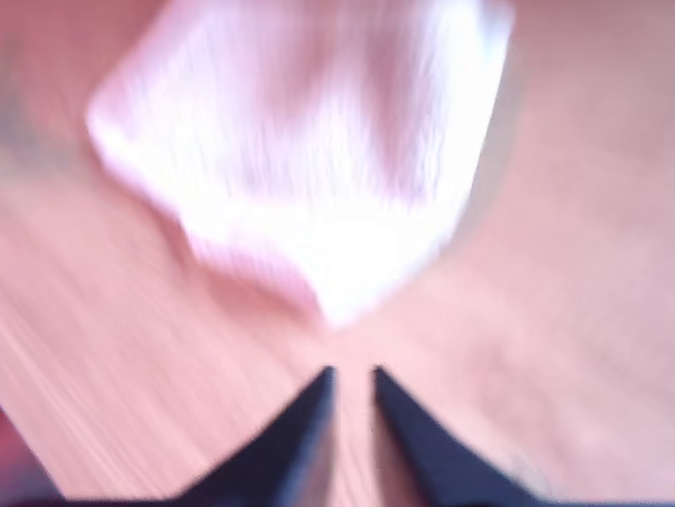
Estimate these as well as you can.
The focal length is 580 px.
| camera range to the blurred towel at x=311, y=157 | 27.4 cm. |
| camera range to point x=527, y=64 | 29.6 cm. |
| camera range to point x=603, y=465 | 19.8 cm. |
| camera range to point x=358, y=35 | 31.6 cm. |
